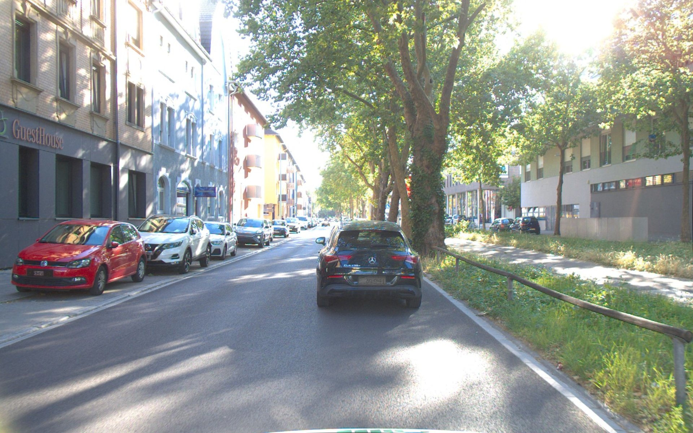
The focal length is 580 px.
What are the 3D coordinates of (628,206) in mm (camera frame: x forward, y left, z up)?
(42601, -20191, 444)

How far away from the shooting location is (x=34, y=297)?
1164 centimetres

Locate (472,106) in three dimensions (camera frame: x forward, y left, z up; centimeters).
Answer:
(2572, -531, 448)

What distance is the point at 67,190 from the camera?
66.9 feet

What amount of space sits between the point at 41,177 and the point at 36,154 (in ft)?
2.13

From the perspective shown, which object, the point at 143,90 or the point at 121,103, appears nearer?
the point at 121,103

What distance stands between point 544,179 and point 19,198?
2064 inches

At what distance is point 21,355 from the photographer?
6931 mm

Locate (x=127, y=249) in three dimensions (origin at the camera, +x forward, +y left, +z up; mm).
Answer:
(13338, 5145, -793)

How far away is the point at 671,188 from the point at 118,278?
3519 cm

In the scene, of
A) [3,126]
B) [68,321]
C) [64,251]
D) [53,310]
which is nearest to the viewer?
[68,321]

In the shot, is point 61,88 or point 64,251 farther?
point 61,88

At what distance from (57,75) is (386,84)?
13165 mm

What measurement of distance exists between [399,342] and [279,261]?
48.3 feet

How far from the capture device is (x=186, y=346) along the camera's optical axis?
711 cm

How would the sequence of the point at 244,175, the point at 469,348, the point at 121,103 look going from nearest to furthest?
the point at 469,348 → the point at 121,103 → the point at 244,175

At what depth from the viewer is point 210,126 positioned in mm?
40098

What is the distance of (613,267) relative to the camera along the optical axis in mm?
15258

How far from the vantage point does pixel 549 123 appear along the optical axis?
38425 millimetres

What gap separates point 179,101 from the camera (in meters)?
32.5

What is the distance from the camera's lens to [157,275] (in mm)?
16365

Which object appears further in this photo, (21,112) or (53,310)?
(21,112)

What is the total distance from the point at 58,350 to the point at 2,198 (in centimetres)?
1054
